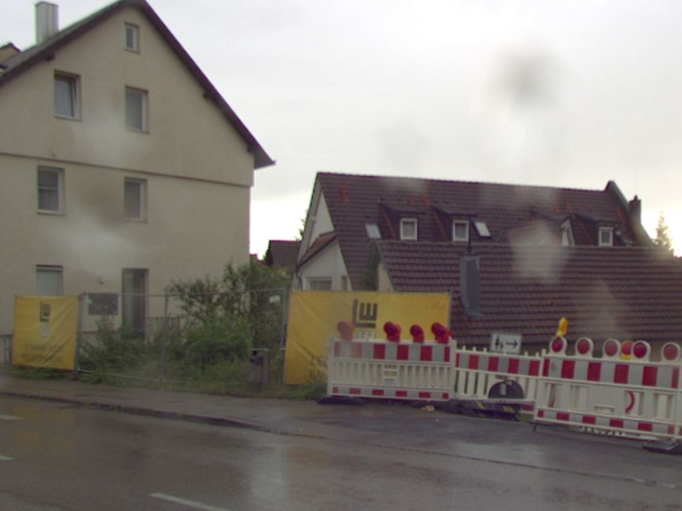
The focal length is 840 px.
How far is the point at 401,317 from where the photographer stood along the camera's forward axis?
14.9m

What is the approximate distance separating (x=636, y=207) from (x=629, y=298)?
2174 centimetres

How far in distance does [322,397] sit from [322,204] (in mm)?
29194

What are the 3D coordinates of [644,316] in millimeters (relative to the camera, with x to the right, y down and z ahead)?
(9657, 1864, 25696)

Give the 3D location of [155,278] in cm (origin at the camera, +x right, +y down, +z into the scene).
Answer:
(-604, 80, 2858)

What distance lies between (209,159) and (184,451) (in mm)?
9825

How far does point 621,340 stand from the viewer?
80.5ft

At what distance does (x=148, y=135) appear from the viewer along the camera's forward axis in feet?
94.2

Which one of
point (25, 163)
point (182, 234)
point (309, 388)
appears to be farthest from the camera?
point (182, 234)

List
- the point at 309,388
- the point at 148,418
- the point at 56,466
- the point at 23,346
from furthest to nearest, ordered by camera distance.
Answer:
1. the point at 23,346
2. the point at 56,466
3. the point at 309,388
4. the point at 148,418

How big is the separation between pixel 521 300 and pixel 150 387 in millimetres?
11768

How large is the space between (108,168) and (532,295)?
13872 millimetres

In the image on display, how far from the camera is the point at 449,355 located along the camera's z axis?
13424 millimetres

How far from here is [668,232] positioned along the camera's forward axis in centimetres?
3808

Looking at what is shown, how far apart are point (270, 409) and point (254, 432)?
7.11 feet

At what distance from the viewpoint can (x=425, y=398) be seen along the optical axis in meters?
13.5

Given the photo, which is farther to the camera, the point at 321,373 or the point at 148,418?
the point at 321,373

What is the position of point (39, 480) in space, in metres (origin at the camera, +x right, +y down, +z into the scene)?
(-8.81, 6.49, 25.57)

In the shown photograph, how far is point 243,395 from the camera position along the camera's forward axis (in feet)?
52.5

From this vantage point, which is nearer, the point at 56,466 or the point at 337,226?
the point at 56,466

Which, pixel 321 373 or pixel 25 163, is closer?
pixel 321 373

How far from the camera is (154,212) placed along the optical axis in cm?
2877

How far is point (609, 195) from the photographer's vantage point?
161 ft
